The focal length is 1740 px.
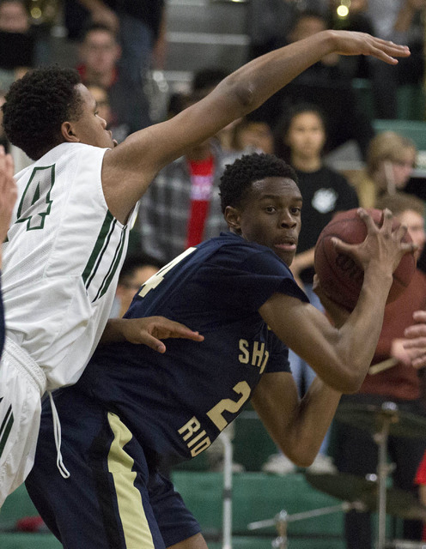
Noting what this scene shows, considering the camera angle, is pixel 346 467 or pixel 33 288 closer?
pixel 33 288

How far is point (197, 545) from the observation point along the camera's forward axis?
5.64 metres

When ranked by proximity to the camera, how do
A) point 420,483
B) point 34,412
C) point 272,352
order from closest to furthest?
point 34,412 < point 272,352 < point 420,483

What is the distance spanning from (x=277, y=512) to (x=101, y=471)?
628 cm

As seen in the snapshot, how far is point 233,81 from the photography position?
5155 millimetres

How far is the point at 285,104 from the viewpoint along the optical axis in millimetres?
14250

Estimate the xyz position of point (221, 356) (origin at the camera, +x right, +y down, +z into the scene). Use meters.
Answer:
(0.02, 0.25, 5.30)

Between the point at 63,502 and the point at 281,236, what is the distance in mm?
1153

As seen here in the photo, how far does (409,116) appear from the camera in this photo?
682 inches

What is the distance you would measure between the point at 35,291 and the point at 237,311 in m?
0.73

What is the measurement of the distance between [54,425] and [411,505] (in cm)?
453

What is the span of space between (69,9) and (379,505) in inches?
326

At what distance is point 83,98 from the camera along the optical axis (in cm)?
547

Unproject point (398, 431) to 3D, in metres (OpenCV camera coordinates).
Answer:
(1.00, 0.85, 9.38)

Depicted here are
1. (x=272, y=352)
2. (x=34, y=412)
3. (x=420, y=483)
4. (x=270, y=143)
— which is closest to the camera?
(x=34, y=412)

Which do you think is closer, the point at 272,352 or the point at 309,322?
the point at 309,322

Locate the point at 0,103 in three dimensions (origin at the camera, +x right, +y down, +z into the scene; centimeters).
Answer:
(-134, -108, 1095)

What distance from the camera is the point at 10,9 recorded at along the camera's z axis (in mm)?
15592

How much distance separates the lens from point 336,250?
547 centimetres

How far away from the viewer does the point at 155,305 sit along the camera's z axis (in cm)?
549

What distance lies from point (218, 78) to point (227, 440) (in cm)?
364

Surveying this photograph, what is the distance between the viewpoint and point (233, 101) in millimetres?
5100
